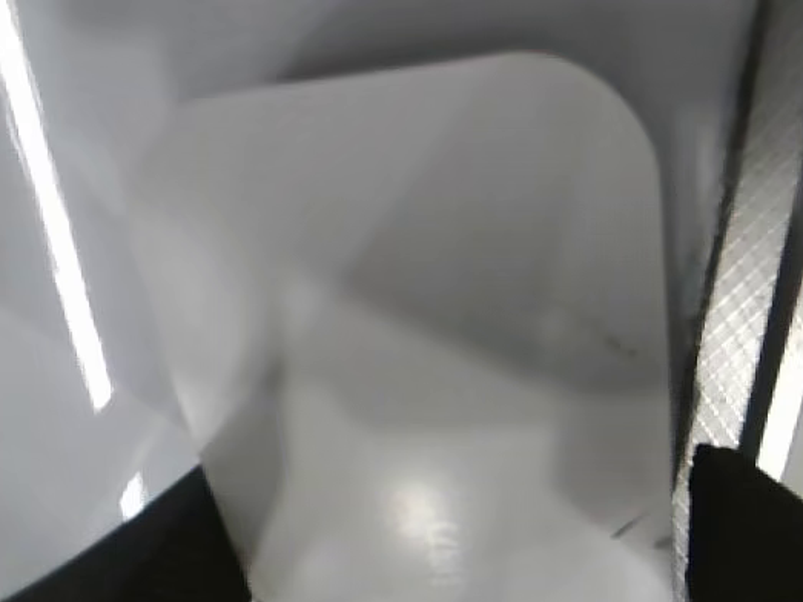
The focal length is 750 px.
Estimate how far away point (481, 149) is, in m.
0.089
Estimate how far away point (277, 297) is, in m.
0.096
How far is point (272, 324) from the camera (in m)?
0.097
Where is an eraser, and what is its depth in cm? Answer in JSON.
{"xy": [444, 386], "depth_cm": 10.0}
